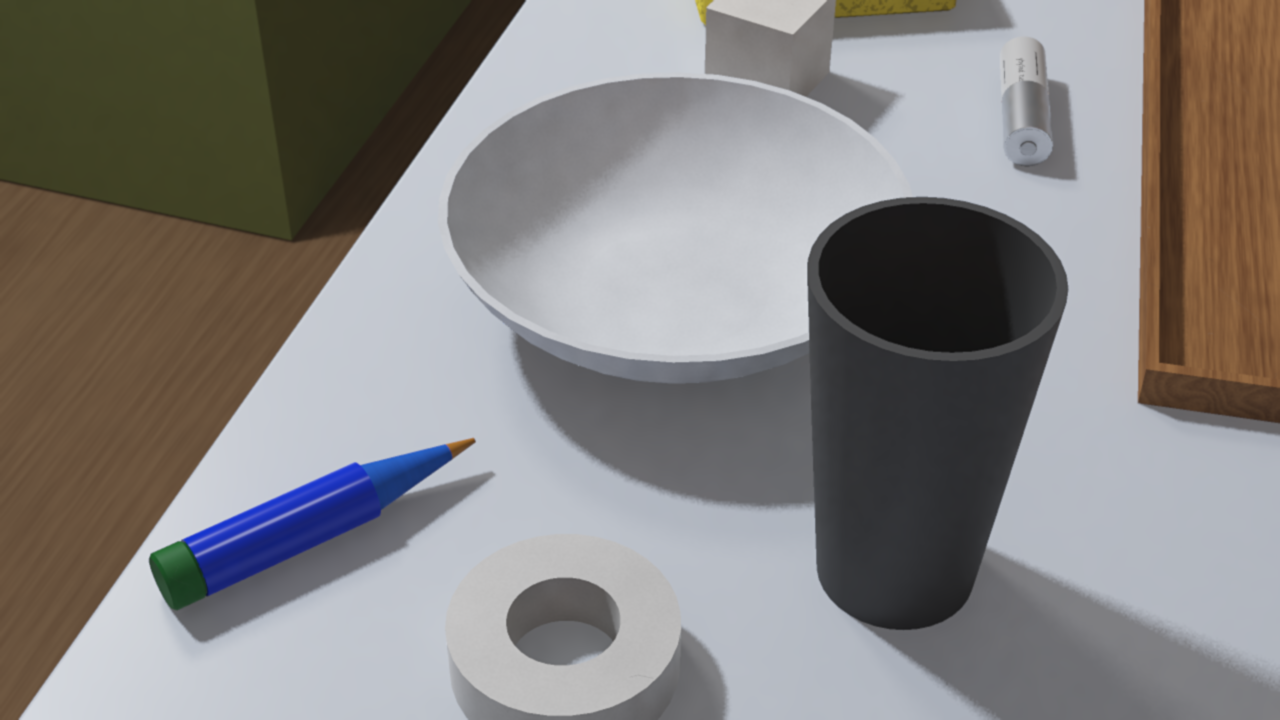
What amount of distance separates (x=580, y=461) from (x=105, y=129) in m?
1.435

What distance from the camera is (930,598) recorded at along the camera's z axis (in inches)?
20.73

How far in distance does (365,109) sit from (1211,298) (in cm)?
149.2

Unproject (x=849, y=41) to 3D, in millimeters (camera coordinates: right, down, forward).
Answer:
(88, -134, 774)

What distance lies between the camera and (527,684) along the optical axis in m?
0.497

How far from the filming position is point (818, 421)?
50.1 cm

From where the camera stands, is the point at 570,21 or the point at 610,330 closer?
the point at 610,330

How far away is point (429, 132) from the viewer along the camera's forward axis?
2.067m

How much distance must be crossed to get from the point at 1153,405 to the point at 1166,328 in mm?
37

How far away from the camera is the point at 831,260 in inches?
19.49

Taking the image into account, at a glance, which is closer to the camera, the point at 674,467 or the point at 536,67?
the point at 674,467

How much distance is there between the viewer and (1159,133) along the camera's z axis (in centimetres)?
69.8

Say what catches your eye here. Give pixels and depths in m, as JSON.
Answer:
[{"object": "battery", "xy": [1025, 102], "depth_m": 0.708}, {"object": "marker", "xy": [289, 524], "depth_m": 0.545}]

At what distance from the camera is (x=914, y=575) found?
0.517 metres

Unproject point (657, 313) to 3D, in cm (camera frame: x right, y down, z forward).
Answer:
(0.6, -1.6, 63.6)

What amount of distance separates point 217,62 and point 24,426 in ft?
1.289

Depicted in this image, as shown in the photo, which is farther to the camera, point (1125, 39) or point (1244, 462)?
point (1125, 39)

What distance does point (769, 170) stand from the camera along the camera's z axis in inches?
26.66
